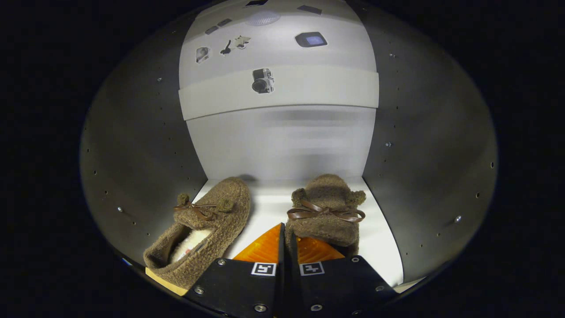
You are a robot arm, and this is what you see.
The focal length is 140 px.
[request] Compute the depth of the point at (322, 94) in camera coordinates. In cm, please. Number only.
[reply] 17.9
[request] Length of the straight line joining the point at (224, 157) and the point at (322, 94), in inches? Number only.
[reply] 8.1
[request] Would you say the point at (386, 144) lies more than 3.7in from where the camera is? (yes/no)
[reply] Yes.
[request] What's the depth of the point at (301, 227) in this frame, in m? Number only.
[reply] 0.112
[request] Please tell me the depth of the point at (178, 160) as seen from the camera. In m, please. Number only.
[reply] 0.198
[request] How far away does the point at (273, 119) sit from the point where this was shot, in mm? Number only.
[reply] 206
